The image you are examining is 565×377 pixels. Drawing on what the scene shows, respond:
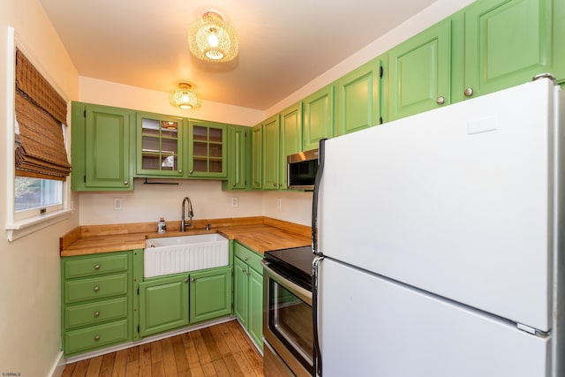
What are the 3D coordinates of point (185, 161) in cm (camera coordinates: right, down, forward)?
(-101, -29, 255)

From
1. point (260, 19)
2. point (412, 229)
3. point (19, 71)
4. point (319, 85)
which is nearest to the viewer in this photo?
point (412, 229)

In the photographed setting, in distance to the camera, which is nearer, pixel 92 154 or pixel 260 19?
pixel 260 19

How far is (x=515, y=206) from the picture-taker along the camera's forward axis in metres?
0.52

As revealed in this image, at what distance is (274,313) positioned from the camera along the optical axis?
1.67 metres

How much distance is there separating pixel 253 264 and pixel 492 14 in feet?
6.55

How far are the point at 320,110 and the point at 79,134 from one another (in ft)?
6.68

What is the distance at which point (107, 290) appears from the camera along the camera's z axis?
77.3 inches

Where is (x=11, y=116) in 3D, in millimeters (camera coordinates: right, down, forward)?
(-1219, -321, 1096)

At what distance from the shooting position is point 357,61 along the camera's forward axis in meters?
1.93

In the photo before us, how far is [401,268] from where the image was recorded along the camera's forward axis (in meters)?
0.73

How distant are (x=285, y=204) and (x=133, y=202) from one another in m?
1.63

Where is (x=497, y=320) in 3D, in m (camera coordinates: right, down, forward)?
(0.48, 0.30, 0.55)

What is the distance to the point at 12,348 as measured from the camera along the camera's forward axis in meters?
1.14

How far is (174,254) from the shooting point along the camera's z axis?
2.19 meters

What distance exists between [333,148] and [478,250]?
1.90 feet

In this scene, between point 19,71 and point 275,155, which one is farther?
point 275,155

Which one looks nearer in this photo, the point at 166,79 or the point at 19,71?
the point at 19,71

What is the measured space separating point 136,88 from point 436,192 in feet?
9.62

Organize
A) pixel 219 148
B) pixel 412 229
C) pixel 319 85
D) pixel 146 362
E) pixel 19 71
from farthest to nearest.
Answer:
pixel 219 148, pixel 319 85, pixel 146 362, pixel 19 71, pixel 412 229

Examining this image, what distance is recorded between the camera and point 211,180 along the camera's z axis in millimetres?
2986

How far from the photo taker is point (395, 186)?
74cm

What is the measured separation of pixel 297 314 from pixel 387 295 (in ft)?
2.60
